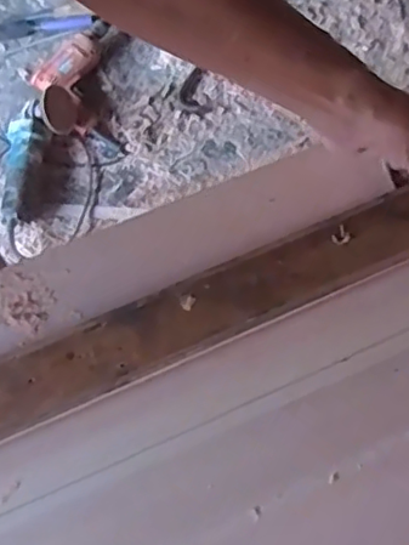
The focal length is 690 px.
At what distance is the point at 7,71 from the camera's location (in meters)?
1.419

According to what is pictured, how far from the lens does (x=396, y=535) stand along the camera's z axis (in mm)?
486

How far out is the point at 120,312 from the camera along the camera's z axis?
0.512 metres

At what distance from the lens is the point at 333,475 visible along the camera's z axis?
0.499m

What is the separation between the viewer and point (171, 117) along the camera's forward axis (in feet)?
4.576

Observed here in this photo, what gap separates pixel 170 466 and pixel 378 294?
195 millimetres

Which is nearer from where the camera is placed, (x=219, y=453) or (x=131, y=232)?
(x=219, y=453)

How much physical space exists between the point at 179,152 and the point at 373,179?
84.9 cm

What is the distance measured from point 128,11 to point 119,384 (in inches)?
9.90

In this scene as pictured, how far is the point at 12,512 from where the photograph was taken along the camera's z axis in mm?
488

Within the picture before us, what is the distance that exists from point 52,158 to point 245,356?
95.1 centimetres

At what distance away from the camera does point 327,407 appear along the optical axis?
20.18 inches

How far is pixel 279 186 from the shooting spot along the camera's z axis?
1.851 feet

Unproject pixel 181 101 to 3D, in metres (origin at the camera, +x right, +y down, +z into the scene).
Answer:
(-0.048, -0.355, 1.405)

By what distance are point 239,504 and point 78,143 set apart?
100.5cm

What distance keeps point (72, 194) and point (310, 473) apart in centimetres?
96.1

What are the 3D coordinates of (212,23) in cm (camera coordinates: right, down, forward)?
(0.5, -15.6, 42.0)

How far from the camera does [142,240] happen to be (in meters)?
0.551

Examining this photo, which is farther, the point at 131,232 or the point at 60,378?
the point at 131,232

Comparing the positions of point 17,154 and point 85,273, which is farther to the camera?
point 17,154

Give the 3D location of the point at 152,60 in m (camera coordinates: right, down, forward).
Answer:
(-0.111, -0.453, 1.431)

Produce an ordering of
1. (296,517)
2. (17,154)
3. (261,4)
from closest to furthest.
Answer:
1. (261,4)
2. (296,517)
3. (17,154)

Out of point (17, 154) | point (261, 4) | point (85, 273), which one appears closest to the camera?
point (261, 4)
